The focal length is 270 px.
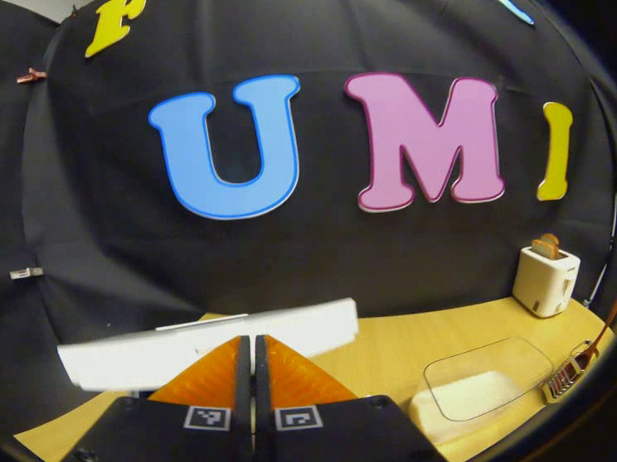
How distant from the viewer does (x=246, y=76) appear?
0.428 metres

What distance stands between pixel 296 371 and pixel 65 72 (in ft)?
3.180

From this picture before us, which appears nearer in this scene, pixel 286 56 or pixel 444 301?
pixel 286 56

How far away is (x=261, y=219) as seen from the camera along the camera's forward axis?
52.9 cm

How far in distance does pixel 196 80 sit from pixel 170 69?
0.083 m

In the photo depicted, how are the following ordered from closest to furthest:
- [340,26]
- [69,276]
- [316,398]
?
[316,398] < [340,26] < [69,276]

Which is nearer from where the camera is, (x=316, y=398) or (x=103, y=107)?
(x=316, y=398)

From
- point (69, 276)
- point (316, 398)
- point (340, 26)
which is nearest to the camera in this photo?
point (316, 398)

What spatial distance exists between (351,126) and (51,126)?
0.819 metres

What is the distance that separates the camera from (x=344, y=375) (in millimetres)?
509

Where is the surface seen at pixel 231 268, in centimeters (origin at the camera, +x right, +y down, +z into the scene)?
(-17.7, 10.2, 59.7)

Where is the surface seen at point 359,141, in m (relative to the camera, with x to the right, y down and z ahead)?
(0.102, -0.185, 0.466)

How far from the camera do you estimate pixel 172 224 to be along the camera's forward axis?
1.786 ft

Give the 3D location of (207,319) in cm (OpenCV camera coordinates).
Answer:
(-28.1, 29.9, 69.5)

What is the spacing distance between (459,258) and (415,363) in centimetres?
28.0

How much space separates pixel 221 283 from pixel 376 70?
644mm

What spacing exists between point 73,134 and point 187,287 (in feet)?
1.934

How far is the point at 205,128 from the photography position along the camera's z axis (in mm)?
458

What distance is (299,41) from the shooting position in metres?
0.403

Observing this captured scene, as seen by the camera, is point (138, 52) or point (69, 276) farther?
point (69, 276)

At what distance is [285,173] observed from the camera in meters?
0.485

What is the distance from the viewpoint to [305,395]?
0.266 ft

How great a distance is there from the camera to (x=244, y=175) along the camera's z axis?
1.601 ft
